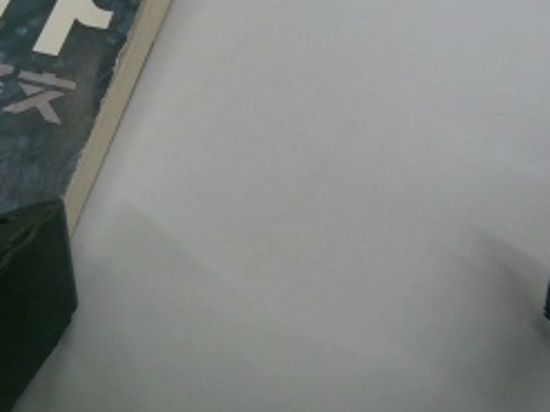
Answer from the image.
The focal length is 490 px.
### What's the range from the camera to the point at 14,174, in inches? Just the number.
4.1

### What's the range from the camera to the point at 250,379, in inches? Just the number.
3.7

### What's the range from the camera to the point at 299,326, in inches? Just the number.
3.9

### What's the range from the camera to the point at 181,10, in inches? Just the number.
4.9

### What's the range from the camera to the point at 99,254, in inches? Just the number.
4.0

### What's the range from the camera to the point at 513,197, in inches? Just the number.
4.4

